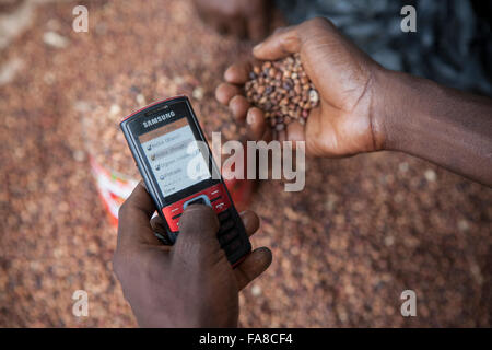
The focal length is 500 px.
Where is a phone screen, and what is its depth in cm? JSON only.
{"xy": [174, 156], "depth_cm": 30.5}
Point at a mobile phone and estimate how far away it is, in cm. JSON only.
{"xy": [182, 170], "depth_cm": 30.5}
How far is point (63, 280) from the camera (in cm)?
39.6
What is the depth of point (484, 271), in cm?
40.5
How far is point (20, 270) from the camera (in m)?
0.403
